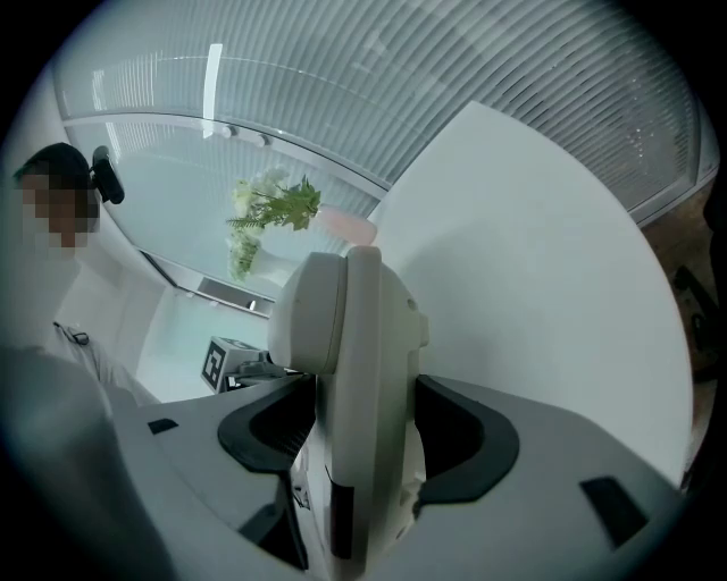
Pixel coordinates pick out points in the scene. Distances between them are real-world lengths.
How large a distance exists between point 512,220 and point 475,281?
0.057 meters

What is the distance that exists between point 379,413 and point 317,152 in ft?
1.529

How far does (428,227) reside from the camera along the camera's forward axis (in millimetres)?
198

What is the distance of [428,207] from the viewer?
0.208 meters

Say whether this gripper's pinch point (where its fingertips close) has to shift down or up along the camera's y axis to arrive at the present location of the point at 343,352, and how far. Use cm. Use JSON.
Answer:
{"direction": "up", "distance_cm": 2.5}

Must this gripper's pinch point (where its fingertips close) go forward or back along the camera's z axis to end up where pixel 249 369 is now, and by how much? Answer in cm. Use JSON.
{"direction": "forward", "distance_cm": 7.8}

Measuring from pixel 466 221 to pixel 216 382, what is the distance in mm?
333

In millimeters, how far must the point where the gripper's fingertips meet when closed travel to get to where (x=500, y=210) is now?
169

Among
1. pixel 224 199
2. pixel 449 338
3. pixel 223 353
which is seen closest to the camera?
pixel 449 338

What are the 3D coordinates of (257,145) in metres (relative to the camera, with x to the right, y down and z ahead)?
(-0.241, -0.325, 0.283)

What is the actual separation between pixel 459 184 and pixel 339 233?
0.231 m

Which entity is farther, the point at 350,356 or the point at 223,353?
the point at 223,353

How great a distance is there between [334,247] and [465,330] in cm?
54.1

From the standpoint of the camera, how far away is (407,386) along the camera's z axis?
90 mm

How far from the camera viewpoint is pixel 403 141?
0.958 ft

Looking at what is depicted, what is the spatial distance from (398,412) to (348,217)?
0.324 meters

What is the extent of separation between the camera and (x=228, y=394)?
58 mm

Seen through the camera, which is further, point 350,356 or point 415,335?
point 415,335

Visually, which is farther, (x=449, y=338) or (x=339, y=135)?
(x=339, y=135)

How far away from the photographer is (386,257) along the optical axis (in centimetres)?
27.6

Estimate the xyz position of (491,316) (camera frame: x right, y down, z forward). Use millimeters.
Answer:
(89, 19, 102)

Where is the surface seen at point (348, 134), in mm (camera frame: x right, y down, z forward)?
(-33, -333, 294)

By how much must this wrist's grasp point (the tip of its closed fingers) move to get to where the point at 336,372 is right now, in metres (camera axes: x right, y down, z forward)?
(-0.005, -0.015, -0.033)

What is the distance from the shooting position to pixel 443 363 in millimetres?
126

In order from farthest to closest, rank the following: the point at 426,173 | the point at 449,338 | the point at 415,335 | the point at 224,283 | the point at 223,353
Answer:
1. the point at 224,283
2. the point at 426,173
3. the point at 223,353
4. the point at 449,338
5. the point at 415,335

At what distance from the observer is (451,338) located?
128mm

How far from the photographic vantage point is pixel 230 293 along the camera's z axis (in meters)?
1.759
